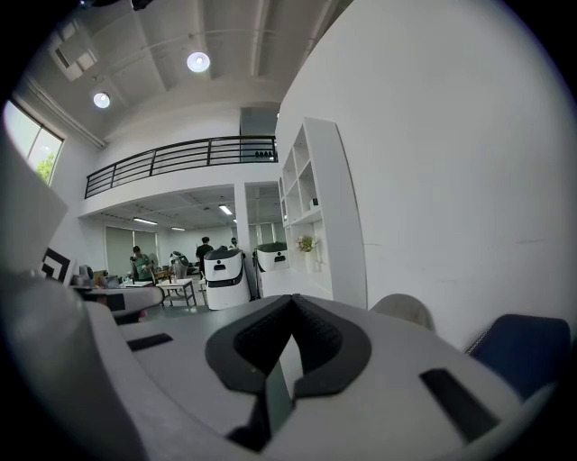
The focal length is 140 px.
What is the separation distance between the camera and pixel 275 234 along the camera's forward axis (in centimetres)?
646.0

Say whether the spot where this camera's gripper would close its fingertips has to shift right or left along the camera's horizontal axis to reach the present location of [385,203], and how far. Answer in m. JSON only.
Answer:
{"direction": "right", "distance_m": 0.466}

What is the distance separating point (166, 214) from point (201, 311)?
11.978 ft

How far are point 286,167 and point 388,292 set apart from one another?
4.584 ft

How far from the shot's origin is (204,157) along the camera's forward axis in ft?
8.577

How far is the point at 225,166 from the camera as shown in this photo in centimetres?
254.1

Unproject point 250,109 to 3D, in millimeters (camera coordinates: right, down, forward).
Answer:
(-1248, -3603, 3190)

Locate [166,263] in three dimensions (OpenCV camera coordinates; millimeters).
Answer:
(-5558, 1501, 4669)

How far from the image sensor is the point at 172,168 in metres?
2.390

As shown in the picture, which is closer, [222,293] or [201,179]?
[222,293]

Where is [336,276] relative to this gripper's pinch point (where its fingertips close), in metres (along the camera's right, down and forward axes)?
(0.246, 0.200, 0.578)

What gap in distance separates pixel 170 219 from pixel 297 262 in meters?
5.506

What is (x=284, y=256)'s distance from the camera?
6.421 ft

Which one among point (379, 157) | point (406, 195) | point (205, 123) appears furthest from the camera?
point (205, 123)

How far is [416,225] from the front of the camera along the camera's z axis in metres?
0.447

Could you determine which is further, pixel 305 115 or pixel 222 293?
pixel 222 293

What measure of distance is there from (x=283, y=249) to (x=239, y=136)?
297.1cm

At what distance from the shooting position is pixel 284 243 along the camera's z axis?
6.695 ft

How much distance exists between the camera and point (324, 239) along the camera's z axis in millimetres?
1240

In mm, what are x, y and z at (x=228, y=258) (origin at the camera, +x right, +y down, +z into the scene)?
(-865, 401, 1738)

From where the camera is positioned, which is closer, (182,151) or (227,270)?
(227,270)

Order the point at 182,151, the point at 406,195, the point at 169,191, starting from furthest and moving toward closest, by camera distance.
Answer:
the point at 182,151 > the point at 169,191 > the point at 406,195

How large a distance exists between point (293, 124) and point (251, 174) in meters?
1.376

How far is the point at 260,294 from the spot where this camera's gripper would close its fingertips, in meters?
2.254

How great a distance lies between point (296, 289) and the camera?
89.9 cm

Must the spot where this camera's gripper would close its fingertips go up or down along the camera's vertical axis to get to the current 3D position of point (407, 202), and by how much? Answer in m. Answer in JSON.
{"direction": "up", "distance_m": 0.171}

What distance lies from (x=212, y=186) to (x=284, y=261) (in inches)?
82.41
